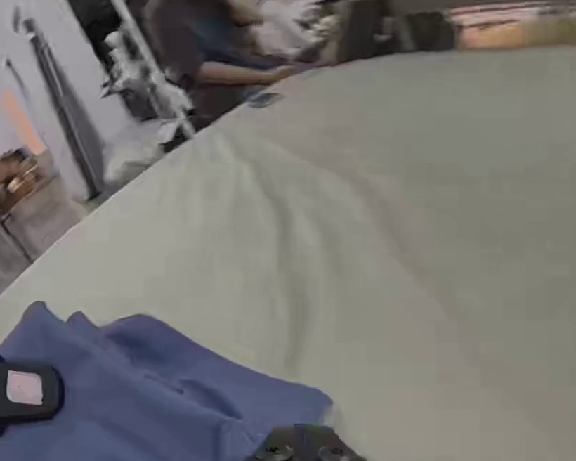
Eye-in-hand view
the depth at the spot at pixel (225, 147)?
81.0 centimeters
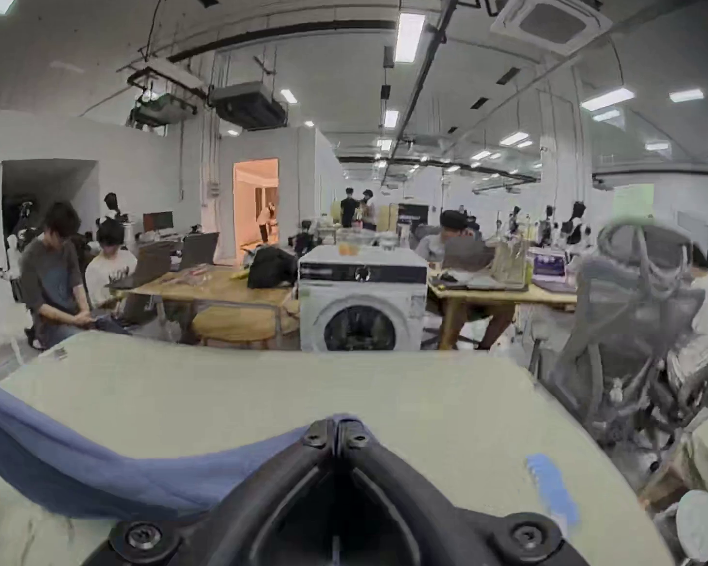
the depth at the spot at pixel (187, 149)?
487.0 centimeters
